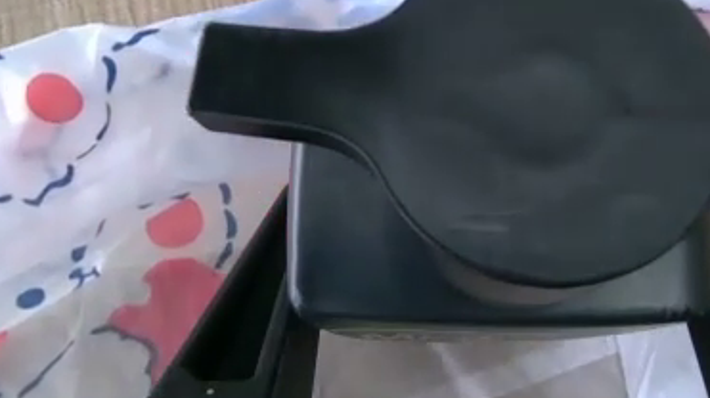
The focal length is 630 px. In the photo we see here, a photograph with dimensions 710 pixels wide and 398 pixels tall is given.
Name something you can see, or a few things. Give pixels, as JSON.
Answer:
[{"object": "black box", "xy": [498, 203]}]

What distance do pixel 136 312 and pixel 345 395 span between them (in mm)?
72

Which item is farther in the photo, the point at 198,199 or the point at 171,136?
the point at 198,199

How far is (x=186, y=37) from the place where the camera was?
0.15 m

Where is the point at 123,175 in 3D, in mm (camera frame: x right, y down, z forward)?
(-56, -6, 163)

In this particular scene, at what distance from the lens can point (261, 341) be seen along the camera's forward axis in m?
0.09

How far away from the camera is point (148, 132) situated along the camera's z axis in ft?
0.52

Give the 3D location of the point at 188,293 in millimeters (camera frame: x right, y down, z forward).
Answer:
(-53, 31, 210)

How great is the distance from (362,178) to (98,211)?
108mm

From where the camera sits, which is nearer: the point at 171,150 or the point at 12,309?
the point at 171,150

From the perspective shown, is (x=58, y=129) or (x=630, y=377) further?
(x=630, y=377)

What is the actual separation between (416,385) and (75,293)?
0.11 meters

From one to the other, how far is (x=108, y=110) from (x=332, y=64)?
102mm

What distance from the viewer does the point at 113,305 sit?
21.0 centimetres

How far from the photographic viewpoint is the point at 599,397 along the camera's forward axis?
185 millimetres

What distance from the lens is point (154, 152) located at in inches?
6.40

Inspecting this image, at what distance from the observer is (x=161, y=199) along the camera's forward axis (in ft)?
0.60

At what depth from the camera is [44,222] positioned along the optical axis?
0.15m
